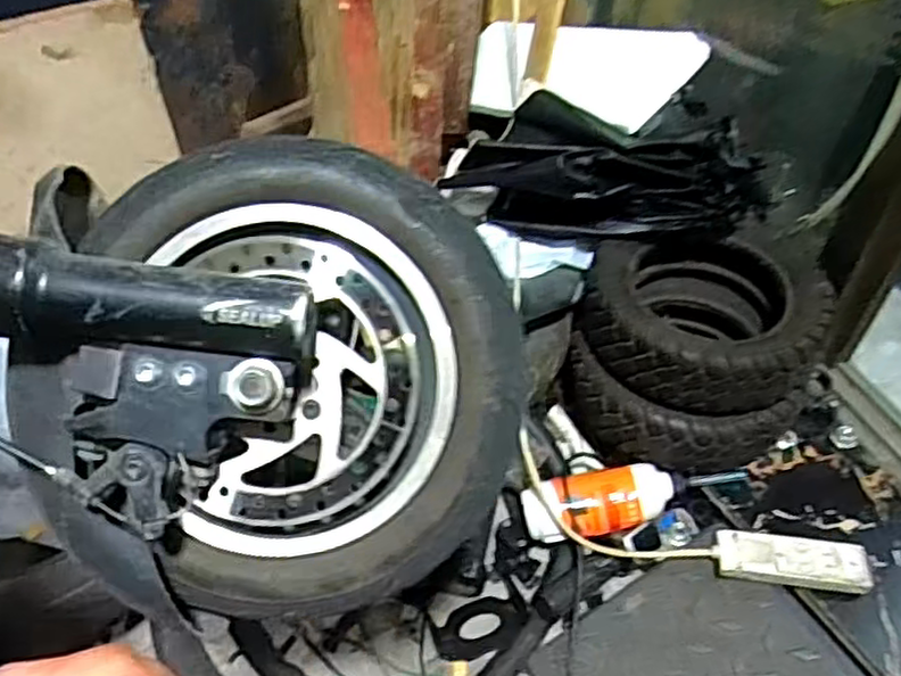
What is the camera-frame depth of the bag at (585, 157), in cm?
86.2
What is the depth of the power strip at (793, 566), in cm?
78.1
